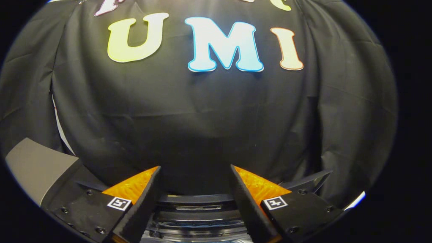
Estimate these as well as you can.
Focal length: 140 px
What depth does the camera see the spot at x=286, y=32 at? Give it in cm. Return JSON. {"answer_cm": 53.4}
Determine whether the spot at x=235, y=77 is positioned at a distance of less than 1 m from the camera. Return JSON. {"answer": true}
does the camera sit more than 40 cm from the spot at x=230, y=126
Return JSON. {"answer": true}
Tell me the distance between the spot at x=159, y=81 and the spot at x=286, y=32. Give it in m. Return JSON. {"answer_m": 0.750}
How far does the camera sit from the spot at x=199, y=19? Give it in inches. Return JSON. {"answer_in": 18.4}
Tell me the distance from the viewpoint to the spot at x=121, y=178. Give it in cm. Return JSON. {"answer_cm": 67.8}
